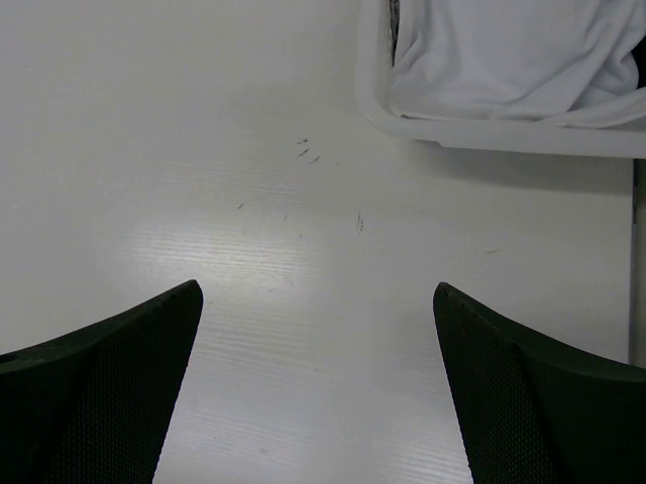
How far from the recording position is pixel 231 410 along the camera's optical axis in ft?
1.198

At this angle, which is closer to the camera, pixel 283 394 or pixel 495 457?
pixel 495 457

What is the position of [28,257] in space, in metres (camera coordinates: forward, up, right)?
(0.414, -0.019, -0.320)

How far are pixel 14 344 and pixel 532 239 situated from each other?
1.701 feet

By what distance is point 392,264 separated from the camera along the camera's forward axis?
36.1 cm

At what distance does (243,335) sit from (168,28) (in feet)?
1.099

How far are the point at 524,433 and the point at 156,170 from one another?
0.407 metres

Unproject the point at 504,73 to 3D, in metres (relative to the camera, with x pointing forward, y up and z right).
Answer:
(0.319, 0.135, 0.140)

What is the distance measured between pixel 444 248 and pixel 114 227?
32.8cm

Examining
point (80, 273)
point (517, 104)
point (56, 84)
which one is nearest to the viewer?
point (517, 104)

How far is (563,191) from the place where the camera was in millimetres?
348

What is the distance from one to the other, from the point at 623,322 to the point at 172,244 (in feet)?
1.360

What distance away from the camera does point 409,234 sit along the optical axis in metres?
0.362

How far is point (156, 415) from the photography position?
0.365 feet

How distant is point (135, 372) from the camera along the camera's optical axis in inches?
3.90

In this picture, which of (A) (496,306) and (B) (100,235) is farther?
(B) (100,235)

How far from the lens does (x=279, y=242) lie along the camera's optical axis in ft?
1.240

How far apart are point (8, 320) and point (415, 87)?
464mm

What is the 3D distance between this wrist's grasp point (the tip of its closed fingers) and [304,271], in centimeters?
22.3

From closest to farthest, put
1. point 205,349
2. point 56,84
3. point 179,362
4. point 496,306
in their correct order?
point 179,362, point 496,306, point 205,349, point 56,84

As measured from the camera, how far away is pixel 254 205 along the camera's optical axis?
386 millimetres

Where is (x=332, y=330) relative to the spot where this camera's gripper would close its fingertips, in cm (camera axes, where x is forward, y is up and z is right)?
(21.2, -6.4, 0.6)

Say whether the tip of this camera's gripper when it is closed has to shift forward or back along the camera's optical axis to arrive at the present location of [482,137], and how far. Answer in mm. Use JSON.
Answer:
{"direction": "forward", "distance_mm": 110}

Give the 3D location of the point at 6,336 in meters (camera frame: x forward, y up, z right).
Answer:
(0.406, -0.101, -0.338)

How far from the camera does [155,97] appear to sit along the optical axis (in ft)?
1.360

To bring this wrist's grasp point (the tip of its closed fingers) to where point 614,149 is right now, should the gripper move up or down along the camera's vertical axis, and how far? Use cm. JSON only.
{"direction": "up", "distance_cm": 7.6}

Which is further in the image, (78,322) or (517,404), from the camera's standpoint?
(78,322)
